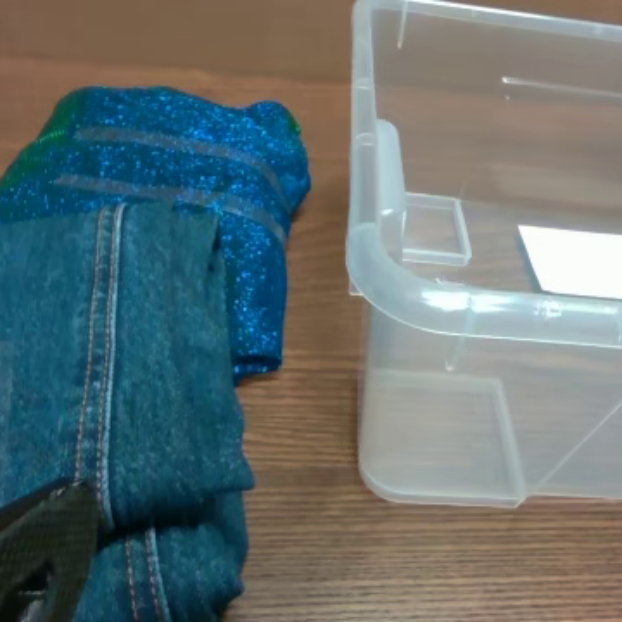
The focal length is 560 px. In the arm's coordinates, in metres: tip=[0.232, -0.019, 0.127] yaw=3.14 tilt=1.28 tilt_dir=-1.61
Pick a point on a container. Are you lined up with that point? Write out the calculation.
Container: at (543, 121)
Where the gripper would land if lowered vertically: below the picture
Gap right in the picture ≈ 0.129 m
Gap up in the picture ≈ 0.320 m
Picture right, in the arm's axes = (cos(yaw), sin(yaw)) = (cos(3.14), sin(3.14)) = (-1.000, 0.002)
Picture up, in the arm's axes = (-sin(yaw), cos(yaw)) = (-0.002, -1.000)
Move = gap right × picture right + gap up × picture up = 0.129 × (-1.000, 0.002) + 0.320 × (-0.002, -1.000) = (-0.130, -0.320) m
Target = tip + move = (0.232, -0.019) + (-0.130, -0.320) = (0.102, -0.339) m
Length of the move = √((-0.130)² + (-0.320)²) = 0.345 m
Lined up (within 0.02 m)? 0.345 ≥ 0.02, so no
